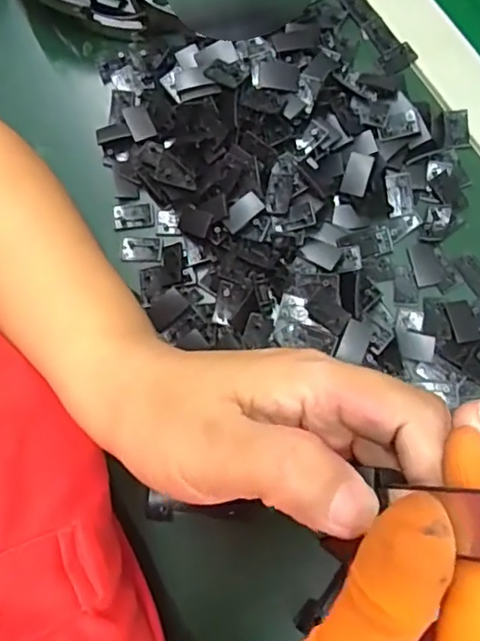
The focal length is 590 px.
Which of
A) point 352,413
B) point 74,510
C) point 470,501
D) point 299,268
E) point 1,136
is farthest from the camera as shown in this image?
point 299,268

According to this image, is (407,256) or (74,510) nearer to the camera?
(74,510)

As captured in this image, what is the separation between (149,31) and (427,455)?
0.340 m

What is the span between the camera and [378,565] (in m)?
0.152

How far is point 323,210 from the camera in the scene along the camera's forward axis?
34.5 centimetres

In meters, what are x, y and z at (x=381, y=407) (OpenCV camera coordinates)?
(0.042, 0.025, 0.174)

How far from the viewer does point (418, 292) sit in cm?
34.6

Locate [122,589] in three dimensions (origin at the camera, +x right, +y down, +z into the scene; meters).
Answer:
(-0.044, 0.102, 0.241)

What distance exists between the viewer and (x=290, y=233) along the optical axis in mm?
343

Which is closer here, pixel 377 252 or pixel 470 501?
pixel 470 501

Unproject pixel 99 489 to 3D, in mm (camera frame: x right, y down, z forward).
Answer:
(-56, 67, 249)

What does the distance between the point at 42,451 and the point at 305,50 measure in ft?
0.910

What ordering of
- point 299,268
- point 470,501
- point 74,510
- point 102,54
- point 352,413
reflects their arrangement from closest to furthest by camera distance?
point 470,501
point 352,413
point 74,510
point 299,268
point 102,54

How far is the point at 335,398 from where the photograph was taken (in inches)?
7.14

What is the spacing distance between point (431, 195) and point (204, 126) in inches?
5.81

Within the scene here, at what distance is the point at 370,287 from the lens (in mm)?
339

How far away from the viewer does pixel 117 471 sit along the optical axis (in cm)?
34.1

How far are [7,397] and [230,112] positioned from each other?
0.214 metres

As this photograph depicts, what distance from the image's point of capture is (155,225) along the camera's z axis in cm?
37.4

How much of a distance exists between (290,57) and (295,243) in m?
0.121

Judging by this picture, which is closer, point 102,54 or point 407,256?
point 407,256

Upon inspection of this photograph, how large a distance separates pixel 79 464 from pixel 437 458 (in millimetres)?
141

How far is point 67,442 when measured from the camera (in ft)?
0.795
